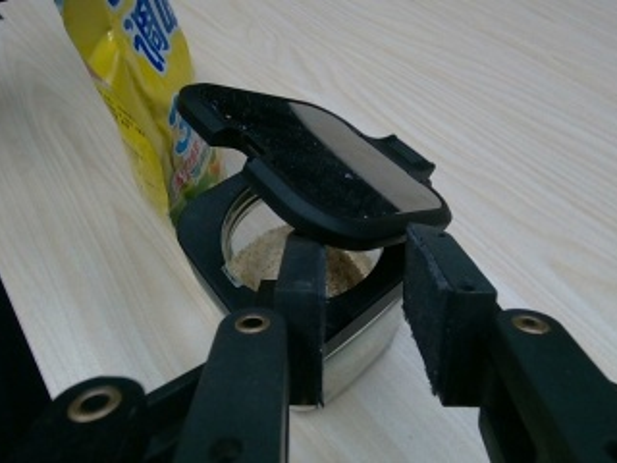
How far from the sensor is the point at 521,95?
1.054ft

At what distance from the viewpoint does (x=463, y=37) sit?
1.217ft

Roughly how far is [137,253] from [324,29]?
26.4 centimetres

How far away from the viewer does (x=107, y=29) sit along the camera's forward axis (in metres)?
0.124

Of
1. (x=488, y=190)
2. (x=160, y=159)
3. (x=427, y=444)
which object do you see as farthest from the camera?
(x=488, y=190)

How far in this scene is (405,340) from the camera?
0.207m

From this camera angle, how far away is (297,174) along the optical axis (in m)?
0.102

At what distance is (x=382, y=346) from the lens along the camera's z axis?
193 millimetres

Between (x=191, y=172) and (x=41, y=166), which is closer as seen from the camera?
(x=191, y=172)

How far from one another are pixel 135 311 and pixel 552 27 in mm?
426

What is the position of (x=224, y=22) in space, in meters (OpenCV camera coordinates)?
(-0.077, -0.193, 0.389)

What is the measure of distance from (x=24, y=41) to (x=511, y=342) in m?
0.453

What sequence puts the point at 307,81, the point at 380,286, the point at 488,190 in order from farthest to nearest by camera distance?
the point at 307,81 > the point at 488,190 > the point at 380,286

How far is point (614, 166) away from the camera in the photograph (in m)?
0.276

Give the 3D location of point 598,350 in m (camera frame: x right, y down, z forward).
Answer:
(0.146, 0.060, 0.202)

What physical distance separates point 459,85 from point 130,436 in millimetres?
341

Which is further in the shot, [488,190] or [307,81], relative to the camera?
[307,81]

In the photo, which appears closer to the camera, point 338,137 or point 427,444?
point 338,137

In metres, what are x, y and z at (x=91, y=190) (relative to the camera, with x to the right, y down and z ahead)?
(-0.137, -0.026, 0.270)

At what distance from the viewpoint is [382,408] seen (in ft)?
0.620

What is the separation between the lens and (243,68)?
1.133ft

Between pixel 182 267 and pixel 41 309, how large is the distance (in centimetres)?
7.3
